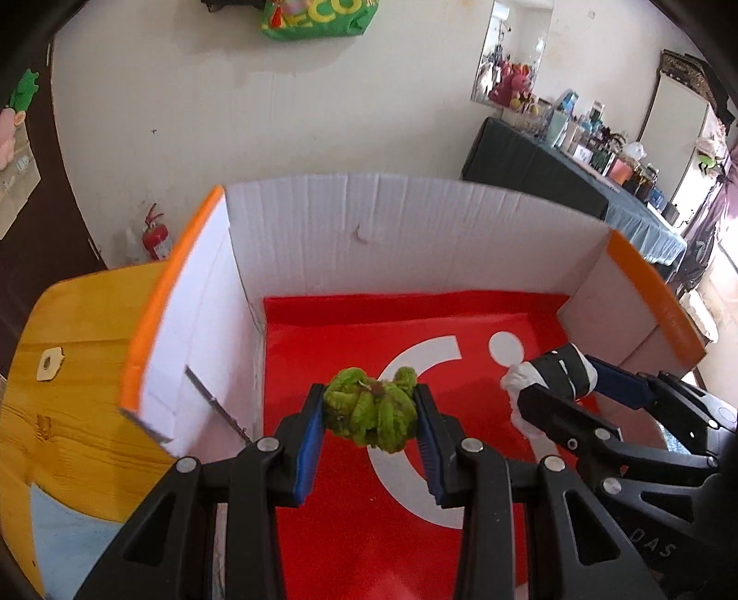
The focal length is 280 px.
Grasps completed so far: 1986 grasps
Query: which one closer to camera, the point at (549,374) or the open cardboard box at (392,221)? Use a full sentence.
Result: The point at (549,374) and the open cardboard box at (392,221) differ in depth, and the closer of them is the point at (549,374).
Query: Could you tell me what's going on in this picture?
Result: A black gripper holds a small, lumpy green object over an open box with a red bottom, in a room with a cluttered table and a mirror in the background.
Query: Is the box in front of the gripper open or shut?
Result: Open at the top
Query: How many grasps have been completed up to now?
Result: So far, 1986 grasps have been completed.
